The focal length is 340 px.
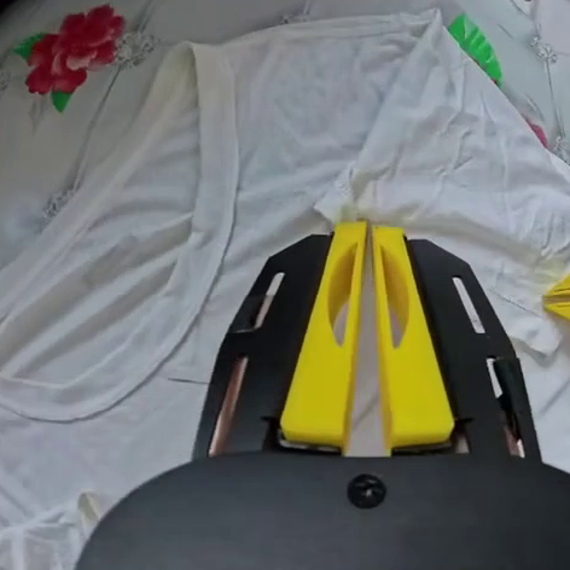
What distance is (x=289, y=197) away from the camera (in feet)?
0.646

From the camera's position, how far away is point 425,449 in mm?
63

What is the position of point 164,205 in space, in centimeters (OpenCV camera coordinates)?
(-7.2, -4.4, 19.4)

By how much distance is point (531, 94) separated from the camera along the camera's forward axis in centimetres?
21.9

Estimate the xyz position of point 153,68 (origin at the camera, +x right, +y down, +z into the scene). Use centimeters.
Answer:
(-10.2, -14.5, 20.6)

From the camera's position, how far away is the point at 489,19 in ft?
0.733

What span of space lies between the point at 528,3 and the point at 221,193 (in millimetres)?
413

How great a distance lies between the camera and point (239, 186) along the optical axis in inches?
7.74

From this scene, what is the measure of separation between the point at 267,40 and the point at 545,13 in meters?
0.351

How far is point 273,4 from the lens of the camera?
0.214 metres

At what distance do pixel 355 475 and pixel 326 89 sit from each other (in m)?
0.222

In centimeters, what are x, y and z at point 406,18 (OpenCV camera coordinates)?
(9.2, -22.5, 21.7)

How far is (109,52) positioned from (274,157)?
0.529ft

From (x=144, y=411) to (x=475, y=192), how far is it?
0.249 meters

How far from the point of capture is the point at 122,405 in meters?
0.189

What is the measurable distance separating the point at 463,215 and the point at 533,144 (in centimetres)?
9.8

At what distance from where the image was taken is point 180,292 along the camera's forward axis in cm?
19.3

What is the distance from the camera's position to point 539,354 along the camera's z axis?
0.197 meters
